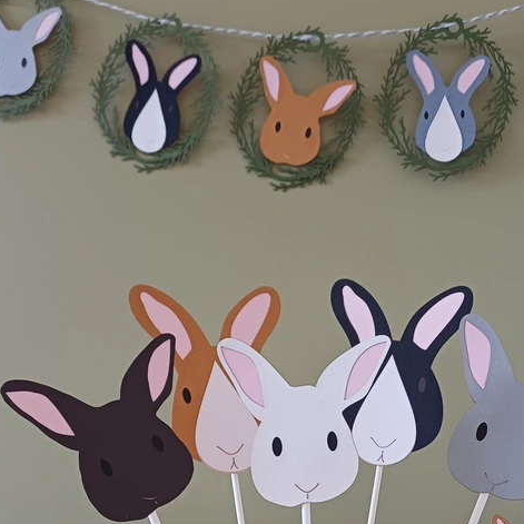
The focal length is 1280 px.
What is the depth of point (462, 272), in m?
0.897
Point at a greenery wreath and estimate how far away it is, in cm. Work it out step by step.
Pixel: (402, 91)
Edge pixels: (427, 172), (462, 20)
Size in pixels = sqrt((462 - 427)**2 + (172 - 20)**2) = 156 px
Real size ~ 11.0 cm
Depth = focal length * real size / size in pixels = 1280 * 11.0 / 156 = 90.3 cm
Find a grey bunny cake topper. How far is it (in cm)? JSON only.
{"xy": [516, 417], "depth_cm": 69.7}
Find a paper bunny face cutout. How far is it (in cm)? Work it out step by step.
Pixel: (117, 435)
Edge pixels: (8, 382), (181, 491)
Size in pixels = sqrt((181 - 8)**2 + (491 - 382)**2) = 204 px
Real size ~ 10.6 cm
Depth = focal length * real size / size in pixels = 1280 * 10.6 / 204 = 66.5 cm
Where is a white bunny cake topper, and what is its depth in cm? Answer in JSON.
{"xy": [302, 425], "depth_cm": 67.6}
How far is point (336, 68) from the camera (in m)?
0.905
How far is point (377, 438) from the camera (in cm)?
71.5
